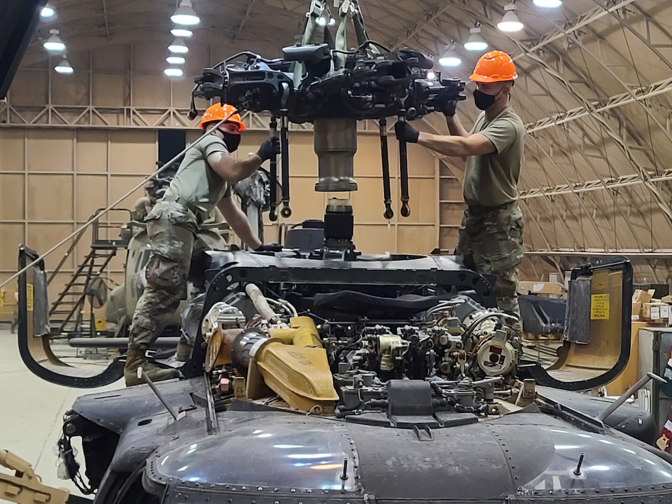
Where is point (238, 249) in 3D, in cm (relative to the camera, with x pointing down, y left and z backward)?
(-2, 77, -646)

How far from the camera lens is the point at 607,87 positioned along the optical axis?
17.0 meters

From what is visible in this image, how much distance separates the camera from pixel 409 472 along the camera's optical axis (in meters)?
2.97

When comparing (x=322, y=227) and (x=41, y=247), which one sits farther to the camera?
(x=41, y=247)

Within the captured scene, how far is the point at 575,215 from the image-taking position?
2166cm

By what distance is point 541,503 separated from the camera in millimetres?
2920

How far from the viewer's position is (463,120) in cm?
2395

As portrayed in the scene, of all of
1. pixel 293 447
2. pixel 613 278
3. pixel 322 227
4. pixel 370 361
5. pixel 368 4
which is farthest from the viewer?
pixel 368 4

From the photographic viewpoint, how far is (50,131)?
25203 millimetres

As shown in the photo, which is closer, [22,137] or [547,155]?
[547,155]

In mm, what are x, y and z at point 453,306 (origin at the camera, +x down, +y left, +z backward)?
(321, -692, -4812)

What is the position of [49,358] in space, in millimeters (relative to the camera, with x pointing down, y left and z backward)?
(732, 1967, -5625)

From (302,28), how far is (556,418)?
20.3 meters

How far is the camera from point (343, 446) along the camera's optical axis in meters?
3.12

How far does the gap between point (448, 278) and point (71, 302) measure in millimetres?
17917

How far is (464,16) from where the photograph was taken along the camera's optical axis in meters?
18.8

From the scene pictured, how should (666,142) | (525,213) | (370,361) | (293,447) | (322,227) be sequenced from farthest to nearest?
1. (525,213)
2. (666,142)
3. (322,227)
4. (370,361)
5. (293,447)

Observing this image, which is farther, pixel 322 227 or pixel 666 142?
pixel 666 142

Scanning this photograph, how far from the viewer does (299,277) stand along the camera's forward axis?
16.3 ft

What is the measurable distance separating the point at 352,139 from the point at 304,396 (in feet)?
7.76

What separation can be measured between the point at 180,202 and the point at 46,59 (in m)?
20.7

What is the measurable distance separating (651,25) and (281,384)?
12.9 metres

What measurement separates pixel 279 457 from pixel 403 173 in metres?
2.99
